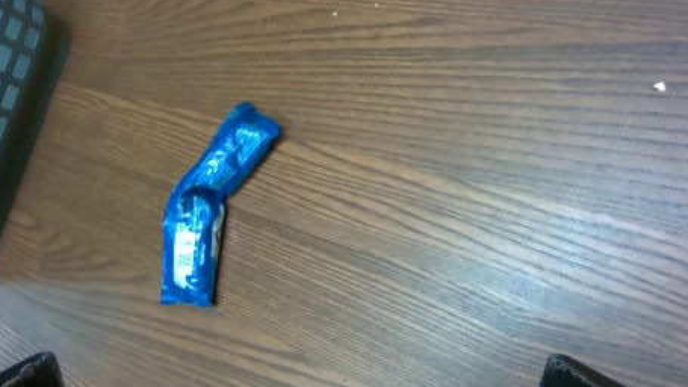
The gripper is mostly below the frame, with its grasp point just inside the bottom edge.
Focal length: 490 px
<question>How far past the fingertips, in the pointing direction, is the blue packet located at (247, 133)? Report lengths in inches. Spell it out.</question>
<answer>Thirteen inches</answer>
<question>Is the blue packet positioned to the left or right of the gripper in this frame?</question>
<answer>Left</answer>
